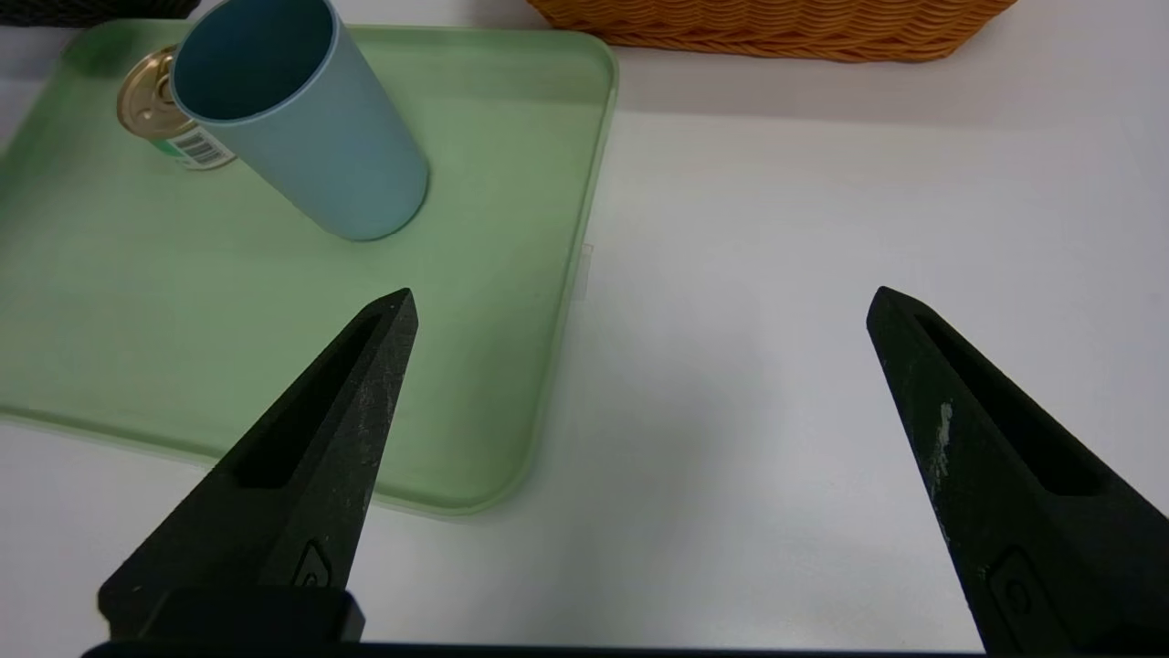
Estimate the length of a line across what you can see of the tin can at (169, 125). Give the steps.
Physical size ≈ 6.8 cm
Edges: (137, 63), (192, 168)
Size in the image = √((192 − 137)² + (168 − 63)²) = 119 px
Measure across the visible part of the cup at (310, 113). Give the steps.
Physical size ≈ 6.7 cm
Edges: (260, 175), (360, 53)
Size in the image = √((360 − 260)² + (175 − 53)²) = 158 px
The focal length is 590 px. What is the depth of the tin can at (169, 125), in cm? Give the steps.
Depth = focal length × physical size / size in the image = 590 × 6.8 / 119 = 33.7 cm
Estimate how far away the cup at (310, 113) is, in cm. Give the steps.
Depth = focal length × physical size / size in the image = 590 × 6.7 / 158 = 25.0 cm
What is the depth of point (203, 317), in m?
0.320
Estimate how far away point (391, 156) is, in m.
0.281
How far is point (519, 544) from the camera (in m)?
0.255
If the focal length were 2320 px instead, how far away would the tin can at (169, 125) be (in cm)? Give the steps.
Depth = focal length × physical size / size in the image = 2320 × 6.8 / 119 = 132.6 cm
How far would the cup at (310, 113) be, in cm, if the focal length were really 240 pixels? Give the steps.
Depth = focal length × physical size / size in the image = 240 × 6.7 / 158 = 10.2 cm
